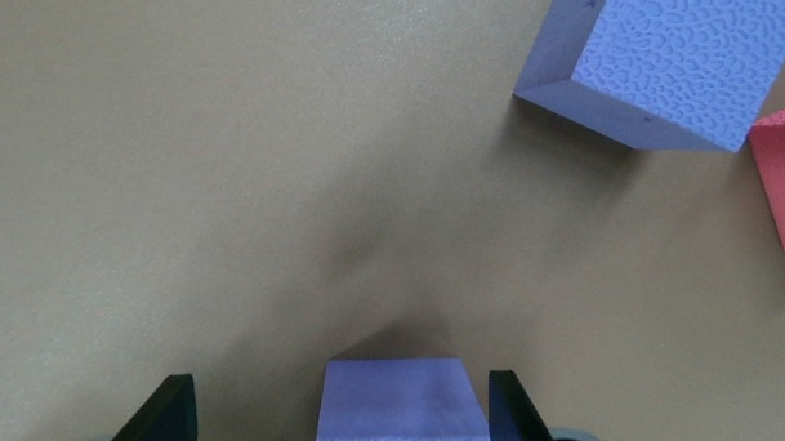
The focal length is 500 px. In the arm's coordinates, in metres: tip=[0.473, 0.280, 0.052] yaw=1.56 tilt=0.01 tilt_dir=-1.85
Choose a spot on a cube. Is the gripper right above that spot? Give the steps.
Cube: at (402, 439)
Where the gripper would land: (351, 319)
Offset right in the picture: about 0.019 m
Offset up in the picture: about -0.022 m
Picture right, in the arm's axes = (cos(yaw), sin(yaw)) = (cos(1.56), sin(1.56)) = (0.011, 1.000)
Picture up, in the arm's axes = (-sin(yaw), cos(yaw)) = (-1.000, 0.011)
Move = offset right * picture right + offset up * picture up = 0.019 * (0.011, 1.000) + (-0.022) * (-1.000, 0.011) = (0.022, 0.019) m
New position = tip + move = (0.473, 0.280) + (0.022, 0.019) = (0.495, 0.299) m
Length of the move = sqrt(0.022^2 + 0.019^2) = 0.029 m
Lined up (within 0.02 m)? 0.029 >= 0.02, so no
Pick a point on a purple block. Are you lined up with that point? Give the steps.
Purple block: at (658, 52)
Where the gripper would land: (351, 319)
Offset right in the picture: about 0.098 m
Offset up in the picture: about 0.104 m
Picture right, in the arm's axes = (cos(yaw), sin(yaw)) = (cos(1.56), sin(1.56)) = (0.011, 1.000)
Picture up, in the arm's axes = (-sin(yaw), cos(yaw)) = (-1.000, 0.011)
Move = offset right * picture right + offset up * picture up = 0.098 * (0.011, 1.000) + 0.104 * (-1.000, 0.011) = (-0.103, 0.099) m
New position = tip + move = (0.473, 0.280) + (-0.103, 0.099) = (0.370, 0.379) m
Length of the move = sqrt((-0.103)^2 + 0.099^2) = 0.143 m
Lined up (within 0.02 m)? 0.143 >= 0.02, so no
